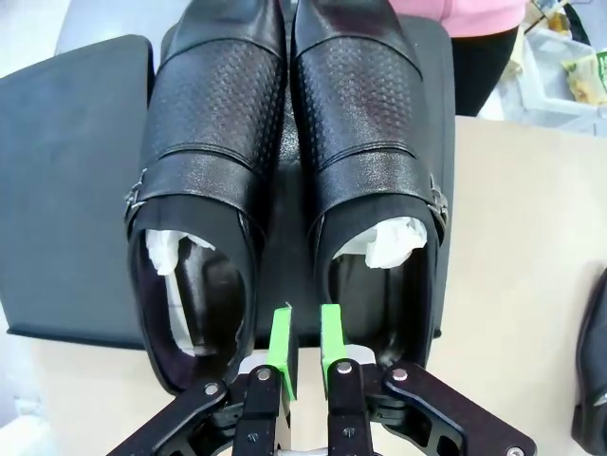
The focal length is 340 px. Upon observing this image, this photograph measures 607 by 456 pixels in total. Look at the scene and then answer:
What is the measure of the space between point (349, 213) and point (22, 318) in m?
0.338

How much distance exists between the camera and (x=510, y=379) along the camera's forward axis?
1.087 feet

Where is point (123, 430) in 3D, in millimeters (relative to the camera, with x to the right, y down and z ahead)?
(-217, 233, 321)

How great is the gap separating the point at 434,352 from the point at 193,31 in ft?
1.159

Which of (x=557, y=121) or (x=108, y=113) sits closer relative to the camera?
(x=108, y=113)

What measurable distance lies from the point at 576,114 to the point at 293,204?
1653 millimetres

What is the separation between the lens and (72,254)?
0.793 feet

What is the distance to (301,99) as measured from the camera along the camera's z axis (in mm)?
184

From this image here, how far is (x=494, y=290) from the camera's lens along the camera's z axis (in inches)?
13.04

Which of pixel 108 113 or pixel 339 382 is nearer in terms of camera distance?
pixel 339 382

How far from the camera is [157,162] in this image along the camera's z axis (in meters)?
0.154

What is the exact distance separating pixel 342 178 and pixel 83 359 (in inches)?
14.25

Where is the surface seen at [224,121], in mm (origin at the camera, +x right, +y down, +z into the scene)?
(-41, -56, 160)

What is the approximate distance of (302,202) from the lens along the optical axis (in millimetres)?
239

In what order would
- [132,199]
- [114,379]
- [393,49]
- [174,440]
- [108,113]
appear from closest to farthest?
1. [174,440]
2. [132,199]
3. [393,49]
4. [108,113]
5. [114,379]

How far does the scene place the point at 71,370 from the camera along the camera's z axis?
1.050ft

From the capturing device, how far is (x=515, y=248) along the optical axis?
1.090 feet

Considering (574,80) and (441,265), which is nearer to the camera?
(441,265)

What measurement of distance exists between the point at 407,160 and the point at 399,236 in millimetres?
36

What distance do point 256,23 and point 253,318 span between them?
165mm

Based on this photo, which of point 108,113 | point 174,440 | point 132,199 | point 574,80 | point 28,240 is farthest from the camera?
point 574,80

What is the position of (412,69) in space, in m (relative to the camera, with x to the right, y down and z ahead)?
(0.062, -0.096, 0.180)

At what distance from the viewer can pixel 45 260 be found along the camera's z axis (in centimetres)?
24.2
